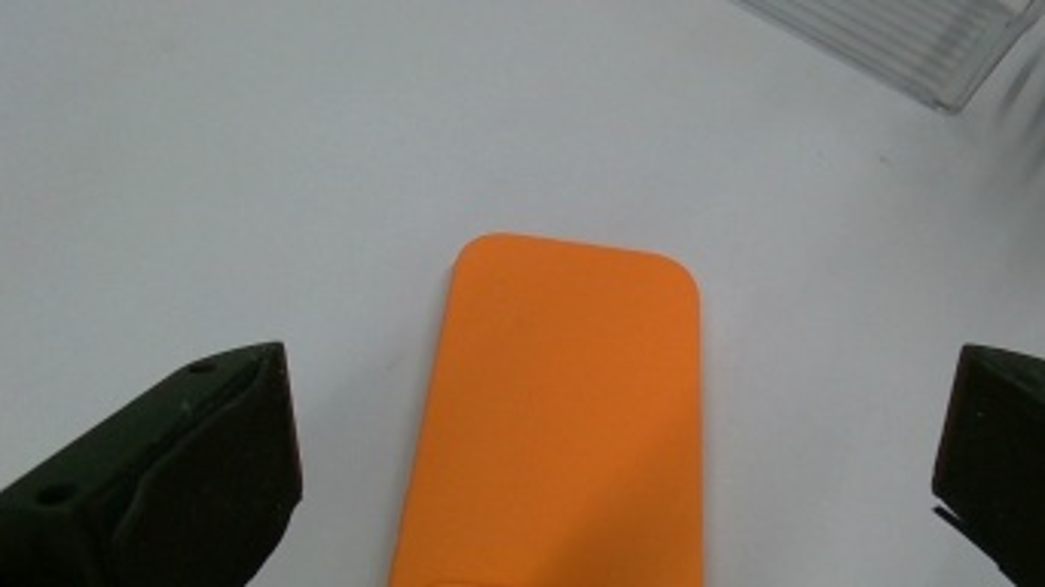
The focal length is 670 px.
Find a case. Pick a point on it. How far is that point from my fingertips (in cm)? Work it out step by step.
Where the fingertips would meet: at (633, 379), depth ≈ 11.2 cm
Case: at (560, 493), depth ≈ 16.7 cm
Ahead = object depth − fingertip depth = 16.7 − 11.2 = 5.5 cm
Right of the fingertips ≈ -1.3 cm
Down from the fingertips ≈ 3.0 cm
Straight-line distance = √(ahead² + right² + down²) = √(5.5² + (-1.3)² + 3.0²) = 6.4 cm
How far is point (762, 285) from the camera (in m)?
0.223
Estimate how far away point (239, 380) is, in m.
0.073
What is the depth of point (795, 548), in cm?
18.1
